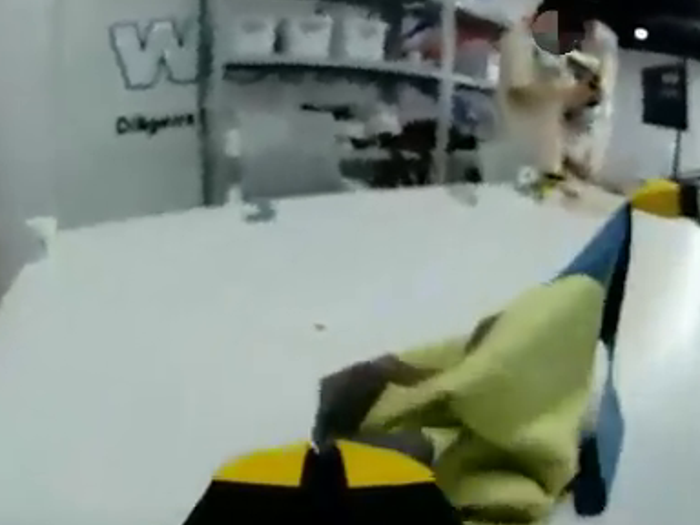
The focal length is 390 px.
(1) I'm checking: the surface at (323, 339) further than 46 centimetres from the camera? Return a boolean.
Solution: False
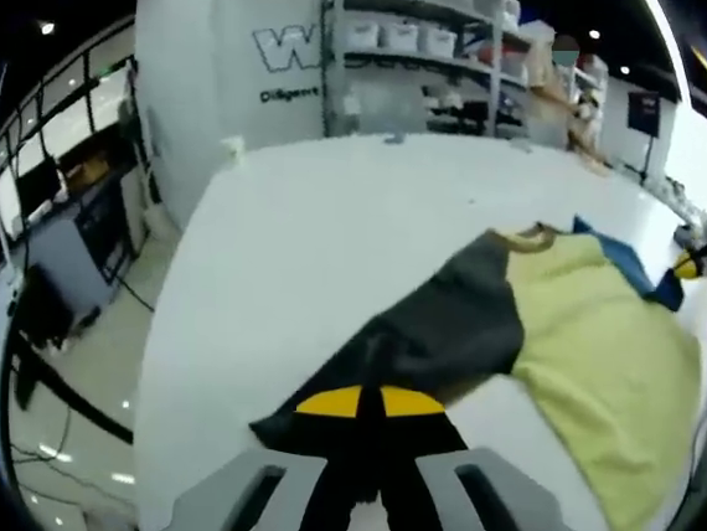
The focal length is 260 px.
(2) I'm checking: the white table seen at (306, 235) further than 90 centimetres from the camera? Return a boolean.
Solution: False
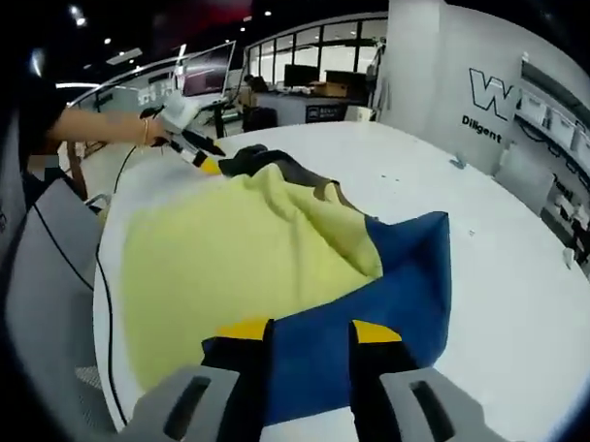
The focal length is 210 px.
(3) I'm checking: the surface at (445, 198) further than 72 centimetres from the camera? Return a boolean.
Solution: False
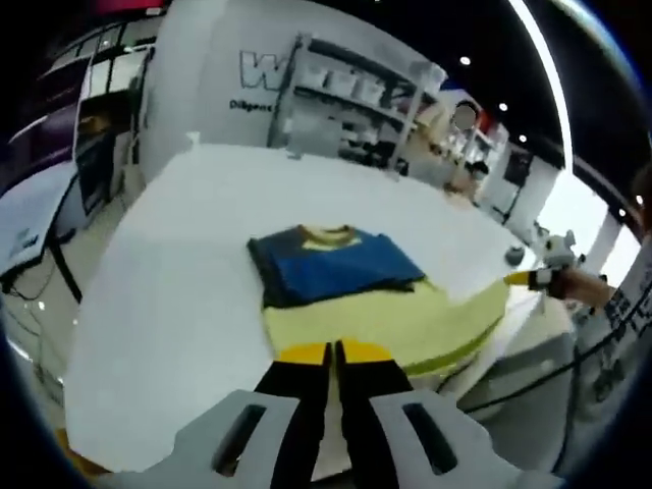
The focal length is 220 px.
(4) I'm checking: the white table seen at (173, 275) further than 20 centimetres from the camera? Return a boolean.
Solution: True
